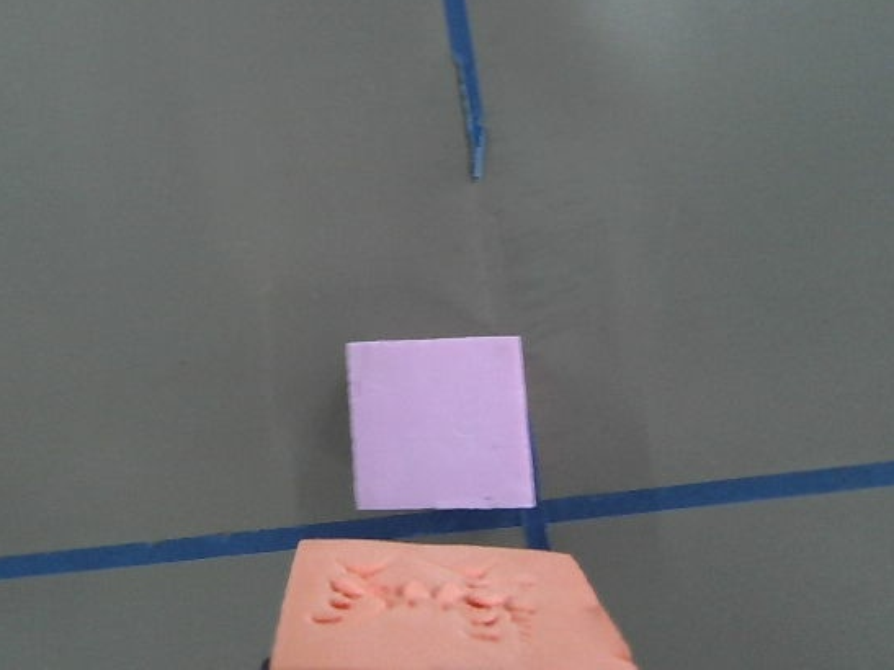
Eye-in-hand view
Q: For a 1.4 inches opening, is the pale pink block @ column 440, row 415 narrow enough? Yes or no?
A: No.
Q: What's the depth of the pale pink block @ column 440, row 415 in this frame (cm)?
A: About 26.5 centimeters.
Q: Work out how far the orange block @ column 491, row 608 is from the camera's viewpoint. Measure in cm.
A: About 14.7 centimeters.
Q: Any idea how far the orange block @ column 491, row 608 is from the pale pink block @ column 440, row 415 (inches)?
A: About 4.7 inches.
